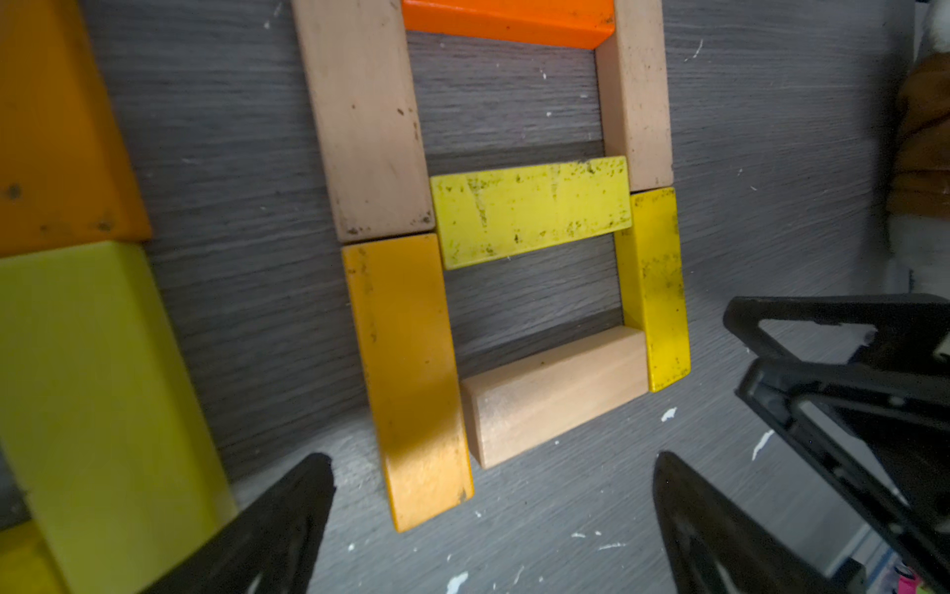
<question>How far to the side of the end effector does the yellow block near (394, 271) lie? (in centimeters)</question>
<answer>2.8 centimeters left.</answer>
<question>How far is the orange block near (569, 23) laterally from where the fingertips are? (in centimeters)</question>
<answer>3.3 centimeters right.</answer>
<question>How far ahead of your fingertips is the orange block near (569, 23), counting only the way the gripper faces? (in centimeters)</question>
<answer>Approximately 9.4 centimeters.</answer>
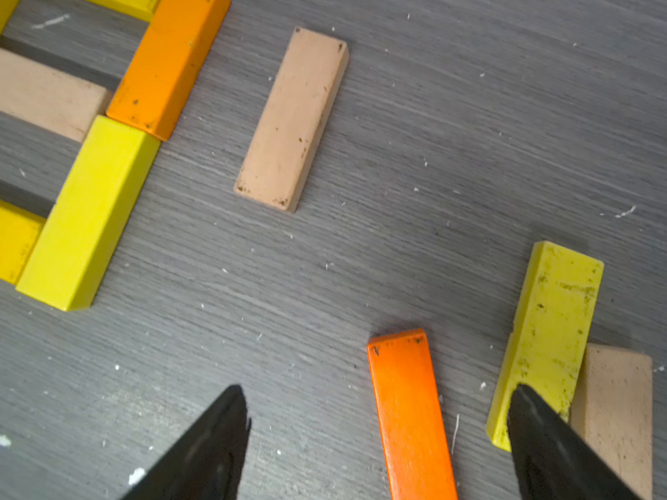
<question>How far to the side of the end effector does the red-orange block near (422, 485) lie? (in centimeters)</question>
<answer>1.5 centimeters right.</answer>
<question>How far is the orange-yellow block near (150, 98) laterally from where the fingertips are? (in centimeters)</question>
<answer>12.7 centimeters left.</answer>
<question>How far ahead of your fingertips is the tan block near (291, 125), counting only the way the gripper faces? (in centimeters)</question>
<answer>Approximately 11.7 centimeters.</answer>
